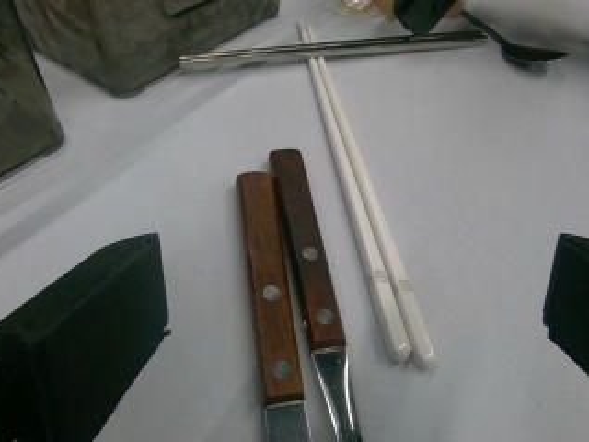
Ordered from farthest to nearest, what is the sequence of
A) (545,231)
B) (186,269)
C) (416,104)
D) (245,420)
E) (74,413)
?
(416,104)
(545,231)
(186,269)
(245,420)
(74,413)

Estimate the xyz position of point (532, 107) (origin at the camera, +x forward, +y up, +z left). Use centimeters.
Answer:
(26.2, 7.8, -16.3)

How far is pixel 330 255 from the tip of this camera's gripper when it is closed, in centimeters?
5.8

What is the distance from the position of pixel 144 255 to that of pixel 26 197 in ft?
0.411

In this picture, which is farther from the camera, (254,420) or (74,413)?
(254,420)

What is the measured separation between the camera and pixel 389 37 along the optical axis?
28.0 centimetres

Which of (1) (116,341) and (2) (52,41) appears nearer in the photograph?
(1) (116,341)

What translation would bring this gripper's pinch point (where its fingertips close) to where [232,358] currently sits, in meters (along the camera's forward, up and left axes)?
(0.026, -0.041, 0.038)

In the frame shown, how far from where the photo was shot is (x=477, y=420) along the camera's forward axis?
0.133 m

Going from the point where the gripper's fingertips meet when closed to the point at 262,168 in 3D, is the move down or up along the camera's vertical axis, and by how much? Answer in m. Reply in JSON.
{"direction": "up", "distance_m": 0.032}

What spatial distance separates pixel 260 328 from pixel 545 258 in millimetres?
139

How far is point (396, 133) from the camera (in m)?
0.226

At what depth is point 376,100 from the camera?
24.4cm

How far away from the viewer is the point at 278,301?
14.2cm

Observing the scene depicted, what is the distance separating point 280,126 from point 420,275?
0.109 m

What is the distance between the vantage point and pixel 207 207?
17.8 centimetres

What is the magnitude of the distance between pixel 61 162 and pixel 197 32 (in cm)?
10.8

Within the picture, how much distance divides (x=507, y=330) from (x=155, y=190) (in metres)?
0.160

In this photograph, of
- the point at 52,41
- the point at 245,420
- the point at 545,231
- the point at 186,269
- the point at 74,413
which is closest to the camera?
the point at 74,413

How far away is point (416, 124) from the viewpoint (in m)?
0.234

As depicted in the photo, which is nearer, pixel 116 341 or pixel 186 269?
pixel 116 341

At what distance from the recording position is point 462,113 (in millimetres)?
247

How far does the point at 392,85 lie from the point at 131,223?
0.182 m

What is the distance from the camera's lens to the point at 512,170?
0.716ft

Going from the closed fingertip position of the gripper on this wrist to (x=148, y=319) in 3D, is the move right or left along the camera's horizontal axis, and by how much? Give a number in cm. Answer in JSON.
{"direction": "left", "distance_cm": 4.5}

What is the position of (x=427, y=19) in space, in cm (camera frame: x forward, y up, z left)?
(26.4, 13.7, -9.1)

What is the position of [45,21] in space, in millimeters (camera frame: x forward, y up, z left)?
(206, 100, 125)
